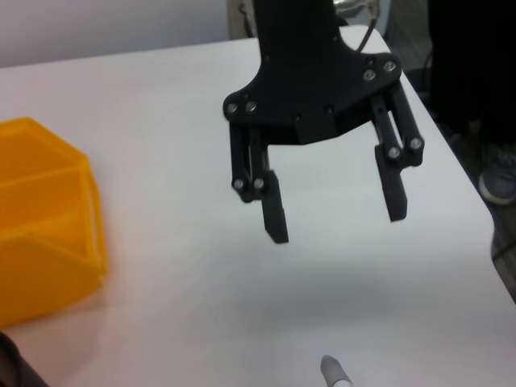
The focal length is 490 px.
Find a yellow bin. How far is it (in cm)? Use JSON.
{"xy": [52, 247], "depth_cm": 35.9}
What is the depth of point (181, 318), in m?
0.422
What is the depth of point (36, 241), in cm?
34.7
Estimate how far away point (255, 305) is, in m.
0.426
